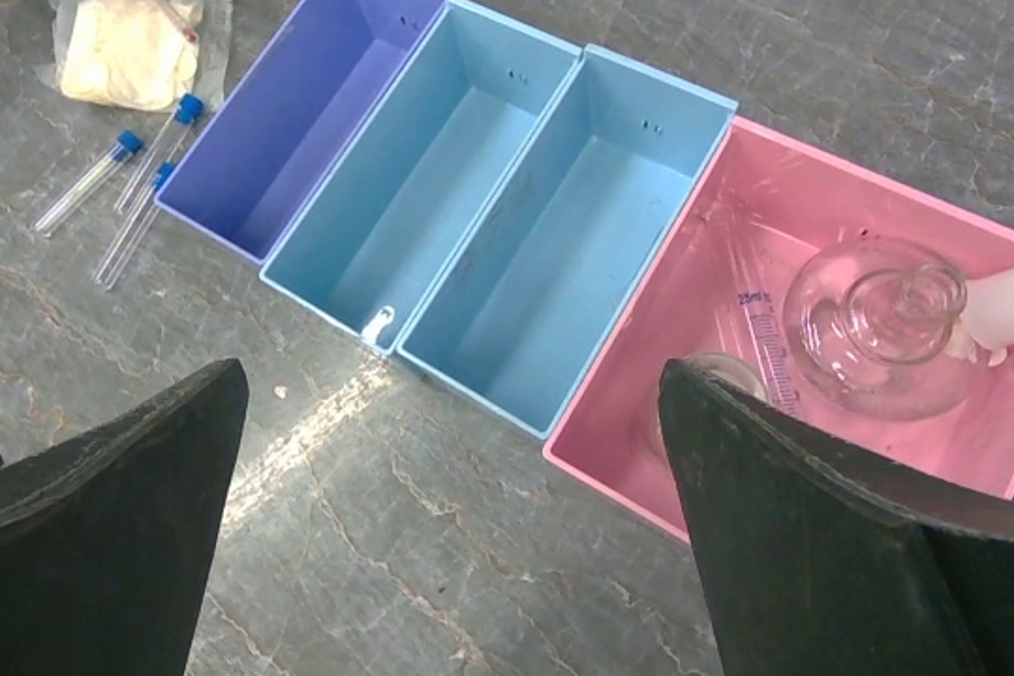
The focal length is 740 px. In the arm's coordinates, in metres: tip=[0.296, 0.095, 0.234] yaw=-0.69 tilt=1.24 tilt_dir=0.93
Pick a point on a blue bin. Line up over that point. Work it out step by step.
Blue bin: pixel (511, 325)
Spot straight below the gripper: (526, 487)
Gap right in the image ≈ -0.004 m
Gap up in the image ≈ 0.080 m
Image right, in the arm's axes = (cos(yaw), sin(yaw)) = (cos(-0.69), sin(-0.69)) = (0.771, -0.637)
Image up, in the arm's axes = (-sin(yaw), cos(yaw)) = (0.637, 0.771)
Move = gap right * image right + gap up * image up = -0.004 * (0.771, -0.637) + 0.080 * (0.637, 0.771) = (0.048, 0.064) m
Goal = tip + move = (0.296, 0.095) + (0.048, 0.064) = (0.344, 0.159) m
Length of the move = sqrt(0.048^2 + 0.064^2) = 0.080 m
Lined up before the move (within 0.02 m)? 0.080 >= 0.02, so no
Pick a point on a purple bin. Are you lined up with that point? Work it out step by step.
Purple bin: pixel (303, 100)
Spot straight below the gripper: (526, 487)
Gap right in the image ≈ -0.115 m
Gap up in the image ≈ 0.213 m
Image right, in the arm's axes = (cos(yaw), sin(yaw)) = (cos(-0.69), sin(-0.69)) = (0.771, -0.637)
Image up, in the arm's axes = (-sin(yaw), cos(yaw)) = (0.637, 0.771)
Move = gap right * image right + gap up * image up = -0.115 * (0.771, -0.637) + 0.213 * (0.637, 0.771) = (0.047, 0.237) m
Goal = tip + move = (0.296, 0.095) + (0.047, 0.237) = (0.343, 0.332) m
Length of the move = sqrt(0.047^2 + 0.237^2) = 0.242 m
Lined up (within 0.02 m)? 0.242 >= 0.02, so no
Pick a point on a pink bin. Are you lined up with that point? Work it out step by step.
Pink bin: pixel (812, 196)
Spot straight below the gripper: (526, 487)
Gap right in the image ≈ 0.137 m
Gap up in the image ≈ 0.117 m
Image right, in the arm's axes = (cos(yaw), sin(yaw)) = (cos(-0.69), sin(-0.69)) = (0.771, -0.637)
Image up, in the arm's axes = (-sin(yaw), cos(yaw)) = (0.637, 0.771)
Move = gap right * image right + gap up * image up = 0.137 * (0.771, -0.637) + 0.117 * (0.637, 0.771) = (0.180, 0.003) m
Goal = tip + move = (0.296, 0.095) + (0.180, 0.003) = (0.476, 0.098) m
Length of the move = sqrt(0.180^2 + 0.003^2) = 0.180 m
Lined up (within 0.02 m)? 0.180 >= 0.02, so no
